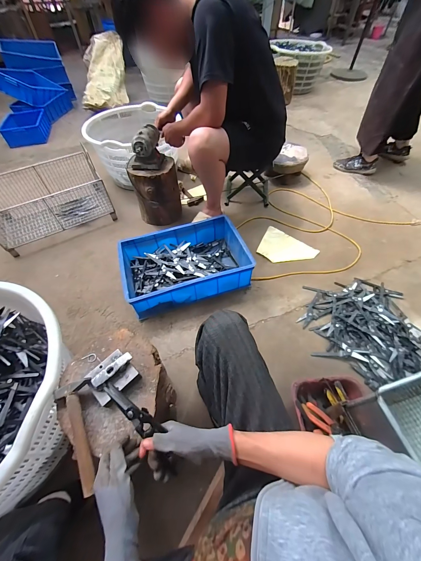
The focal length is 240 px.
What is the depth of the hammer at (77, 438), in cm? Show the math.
Edges: (75, 382), (84, 498)
Physical size across the line of sight ~ 23.7 cm
Size in pixels = sqrt((84 - 75)**2 + (498 - 382)**2) = 116 px
Depth = focal length * physical size / size in pixels = 240 * 23.7 / 116 = 49.0 cm
